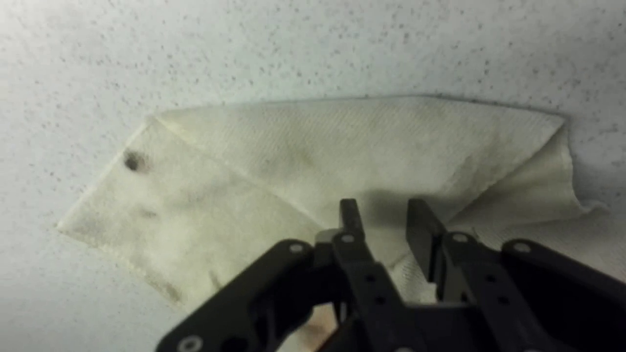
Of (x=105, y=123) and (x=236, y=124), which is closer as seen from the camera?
(x=236, y=124)

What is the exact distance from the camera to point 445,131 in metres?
0.173

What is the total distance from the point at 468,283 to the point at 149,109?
185mm

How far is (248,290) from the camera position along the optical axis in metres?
0.099

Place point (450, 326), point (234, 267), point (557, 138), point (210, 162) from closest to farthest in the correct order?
point (450, 326)
point (557, 138)
point (210, 162)
point (234, 267)

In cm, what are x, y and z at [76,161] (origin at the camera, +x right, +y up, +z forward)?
(-15.4, 1.0, 23.2)

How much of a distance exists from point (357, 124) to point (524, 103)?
0.252ft

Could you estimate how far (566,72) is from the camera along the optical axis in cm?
15.5

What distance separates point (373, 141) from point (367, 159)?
11 millimetres

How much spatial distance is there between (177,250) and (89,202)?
0.067 metres

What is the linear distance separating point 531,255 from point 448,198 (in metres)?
0.075

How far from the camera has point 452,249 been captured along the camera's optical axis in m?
0.122

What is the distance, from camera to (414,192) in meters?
0.193

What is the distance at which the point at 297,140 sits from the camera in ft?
0.625

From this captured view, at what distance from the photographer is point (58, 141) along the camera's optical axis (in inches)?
8.93

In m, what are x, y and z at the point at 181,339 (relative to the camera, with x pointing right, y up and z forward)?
(-0.031, -0.038, 0.083)

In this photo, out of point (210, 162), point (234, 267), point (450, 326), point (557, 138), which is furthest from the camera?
point (234, 267)

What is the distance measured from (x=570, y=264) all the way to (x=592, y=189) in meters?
0.090

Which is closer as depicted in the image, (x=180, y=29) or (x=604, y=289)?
(x=604, y=289)

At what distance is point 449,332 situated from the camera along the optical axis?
87 millimetres

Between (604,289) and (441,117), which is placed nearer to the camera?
(604,289)

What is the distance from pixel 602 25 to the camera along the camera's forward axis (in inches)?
5.70

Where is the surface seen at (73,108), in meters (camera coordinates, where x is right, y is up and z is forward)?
(-0.143, 0.040, 0.213)
